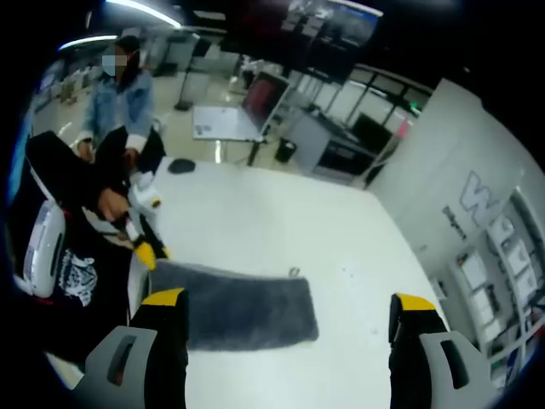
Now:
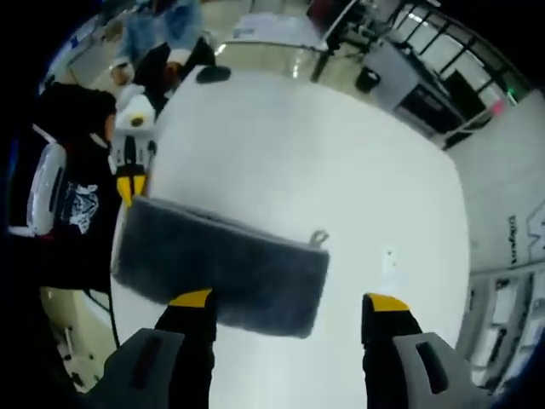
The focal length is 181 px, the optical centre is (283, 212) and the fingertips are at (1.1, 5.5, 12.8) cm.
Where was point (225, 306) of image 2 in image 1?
[253, 330]
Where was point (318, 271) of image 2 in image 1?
[304, 292]
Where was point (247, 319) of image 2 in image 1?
[270, 336]
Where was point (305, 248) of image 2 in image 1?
[287, 278]
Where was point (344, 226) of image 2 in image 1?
[307, 260]
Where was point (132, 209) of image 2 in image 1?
[155, 271]
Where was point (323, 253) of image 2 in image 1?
[301, 278]
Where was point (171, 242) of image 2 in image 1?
[199, 289]
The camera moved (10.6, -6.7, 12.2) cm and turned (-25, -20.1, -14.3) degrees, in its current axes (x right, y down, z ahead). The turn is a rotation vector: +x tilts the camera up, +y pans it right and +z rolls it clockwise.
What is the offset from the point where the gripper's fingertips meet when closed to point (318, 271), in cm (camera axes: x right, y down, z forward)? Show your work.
Match in image 1: (304, 292)
Lens distortion: too large to triangulate
Depth by eye: about 29.2 cm
Right of the camera: about 5.8 cm
Down from the camera: about 9.9 cm
From the fingertips = (right, down, depth) - fingertips = (5.8, 9.9, 29.2) - (1.1, 5.5, 12.8) = (4.7, 4.4, 16.4) cm
Would closing now pinch that exact spot? no
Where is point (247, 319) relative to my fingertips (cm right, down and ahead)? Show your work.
Match in image 1: (270, 336)
Lens distortion: too large to triangulate
Depth by eye: about 24.4 cm
Right of the camera: about -5.7 cm
Down from the camera: about 16.6 cm
From the fingertips = (right, down, depth) - fingertips = (-5.7, 16.6, 24.4) - (1.1, 5.5, 12.8) = (-6.8, 11.1, 11.6) cm
Would closing now pinch that exact spot? no
